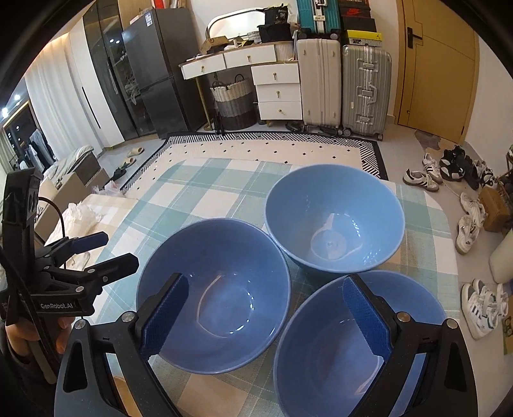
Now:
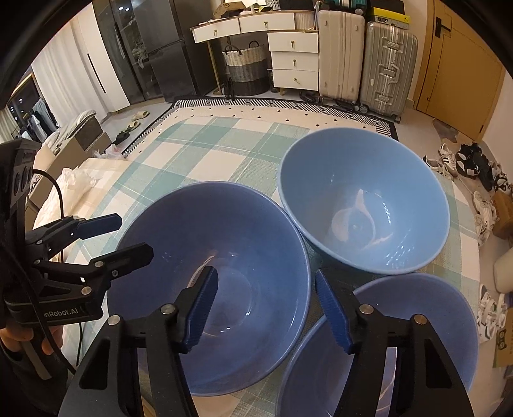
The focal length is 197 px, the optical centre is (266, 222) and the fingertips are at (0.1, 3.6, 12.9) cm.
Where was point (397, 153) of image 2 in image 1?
[360, 180]
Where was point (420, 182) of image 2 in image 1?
[380, 200]
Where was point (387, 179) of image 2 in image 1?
[356, 201]
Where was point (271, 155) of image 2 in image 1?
[259, 191]
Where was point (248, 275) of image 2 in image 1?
[247, 287]
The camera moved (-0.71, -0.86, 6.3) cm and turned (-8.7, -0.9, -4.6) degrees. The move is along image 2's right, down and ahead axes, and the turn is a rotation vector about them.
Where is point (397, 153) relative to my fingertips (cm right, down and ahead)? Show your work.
In image 1: (360, 180)
Lens distortion: too large to triangulate
Depth ≈ 19.0 cm
Right of the camera ≈ 16.0 cm
Down from the camera ≈ -8.5 cm
Offset = (right, down, depth) - fingertips = (16.0, -8.5, 19.0) - (0.1, 3.6, 12.9) = (15.9, -12.1, 6.1) cm
Would the fingertips close on that exact spot? no
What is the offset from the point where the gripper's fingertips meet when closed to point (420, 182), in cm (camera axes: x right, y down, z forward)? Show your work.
In image 1: (380, 200)
Lens distortion: too large to triangulate
Depth ≈ 17.0 cm
Right of the camera ≈ 17.6 cm
Down from the camera ≈ -4.6 cm
Offset = (right, down, depth) - fingertips = (17.6, -4.6, 17.0) - (0.1, 3.6, 12.9) = (17.5, -8.2, 4.1) cm
Would the fingertips close on that exact spot? no
